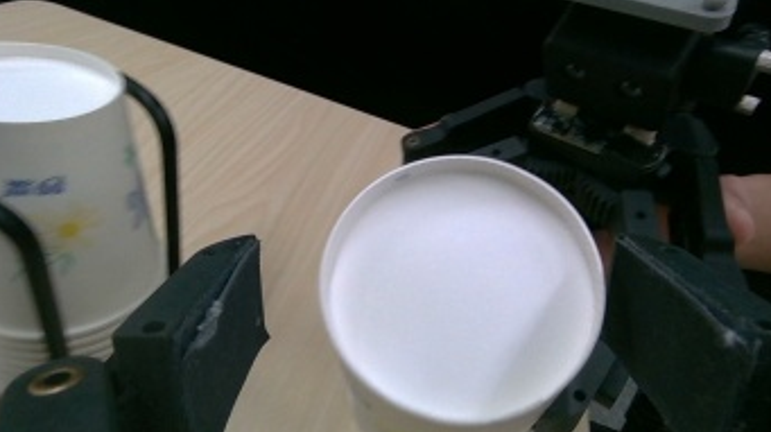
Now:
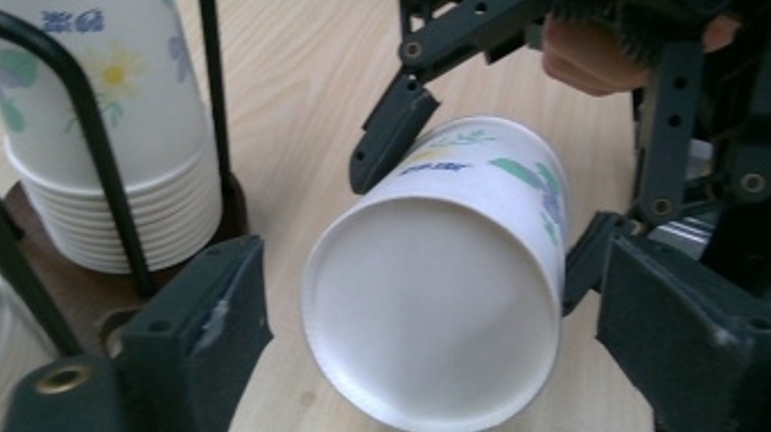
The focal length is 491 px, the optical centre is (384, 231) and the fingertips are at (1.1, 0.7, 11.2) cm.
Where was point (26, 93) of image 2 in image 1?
out of view
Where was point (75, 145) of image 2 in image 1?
[19, 293]
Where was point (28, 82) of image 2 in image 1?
out of view
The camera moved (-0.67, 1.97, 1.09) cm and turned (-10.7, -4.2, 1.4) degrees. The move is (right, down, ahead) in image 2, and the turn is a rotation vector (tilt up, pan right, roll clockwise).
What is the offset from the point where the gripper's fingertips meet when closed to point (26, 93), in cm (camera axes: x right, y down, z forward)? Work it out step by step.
Match in image 1: out of view, so can't triangulate
Depth by eye ≈ 14.3 cm
Right of the camera ≈ -10.6 cm
Down from the camera ≈ -4.1 cm
Offset = (right, down, depth) - fingertips = (-10.6, -4.1, 14.3) - (1.1, 0.7, 11.2) = (-11.7, -4.8, 3.1) cm
Between the fingers? no
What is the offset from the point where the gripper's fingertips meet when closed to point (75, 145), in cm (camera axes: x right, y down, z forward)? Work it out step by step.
Match in image 1: (19, 293)
Lens distortion: small
Without the rotation = (19, 293) rotated by (10.7, 4.2, -1.4) degrees = (75, 208)
Parallax in y = 208 - 145 = 63 px
Pixels from centre = 208 - 231 = -23 px
Depth = (focal length × move down - pixels from centre × move ahead) / parallax = (491 × 1.97 - (-23) × 1.09) / 63 = (967.27 - (-25.07)) / 63 = 992.34 / 63 = 15.8 cm
Right of the camera = (x - centre x) × depth / focal length = (75 - 384) × 15.8 / 491 = -9.9 cm
Down from the camera = (y - centre y) × depth / focal length = (145 - 231) × 15.8 / 491 = -2.8 cm
Offset = (right, down, depth) - fingertips = (-9.9, -2.8, 15.8) - (1.1, 0.7, 11.2) = (-11.0, -3.5, 4.6) cm
Between the fingers? no
